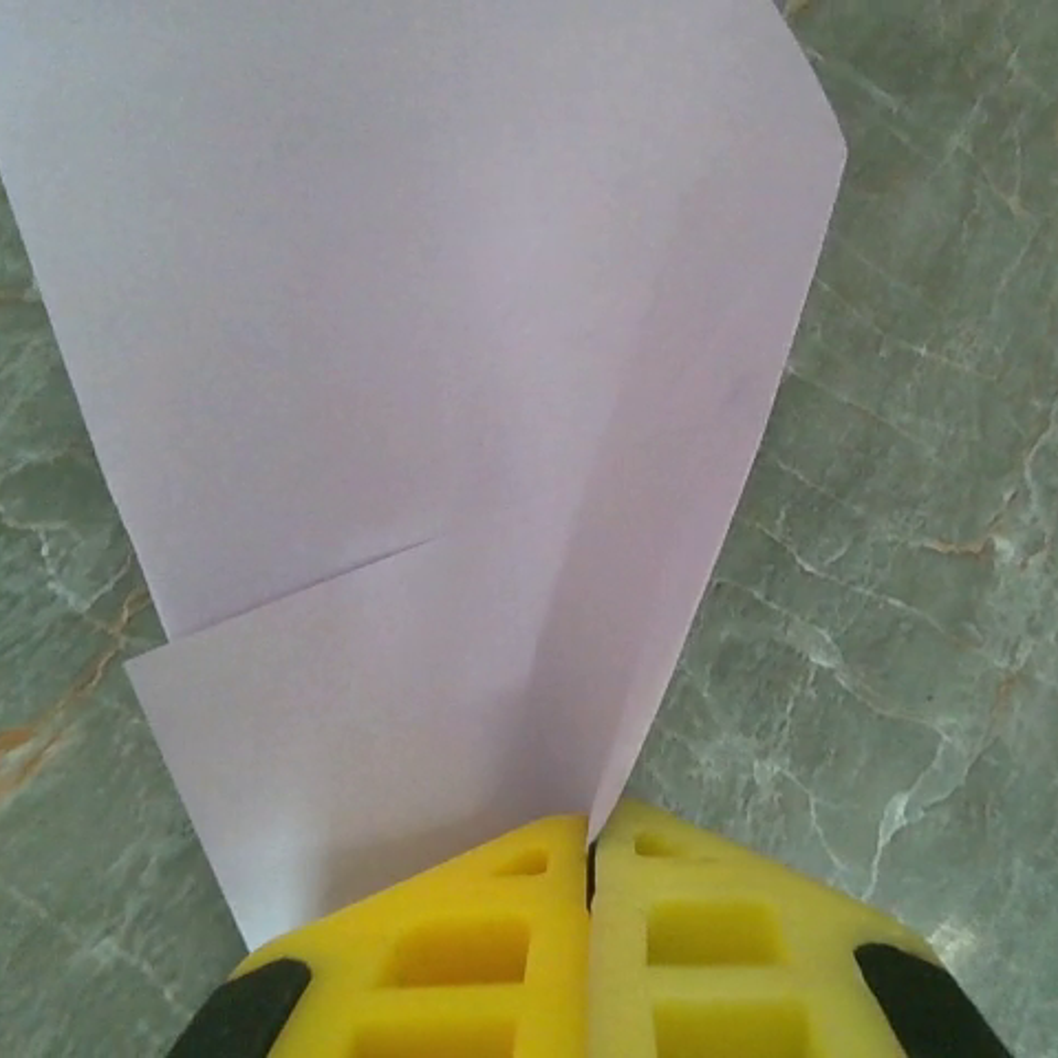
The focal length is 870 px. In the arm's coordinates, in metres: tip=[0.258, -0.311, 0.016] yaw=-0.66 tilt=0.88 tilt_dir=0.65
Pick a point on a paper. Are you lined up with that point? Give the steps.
Paper: pixel (426, 287)
Where the gripper would land if it went straight down: (595, 853)
Gap right in the image ≈ -0.024 m
Gap up in the image ≈ 0.069 m
Image right, in the arm's axes = (cos(yaw), sin(yaw)) = (cos(-0.66), sin(-0.66)) = (0.790, -0.613)
Image up, in the arm's axes = (-sin(yaw), cos(yaw)) = (0.613, 0.790)
Move = gap right × image right + gap up × image up = -0.024 × (0.790, -0.613) + 0.069 × (0.613, 0.790) = (0.023, 0.069) m
Goal = tip + move = (0.258, -0.311) + (0.023, 0.069) = (0.281, -0.242) m
Distance to move = √(0.023² + 0.069²) = 0.073 m
Lined up (within 0.02 m)? 0.073 ≥ 0.02, so no
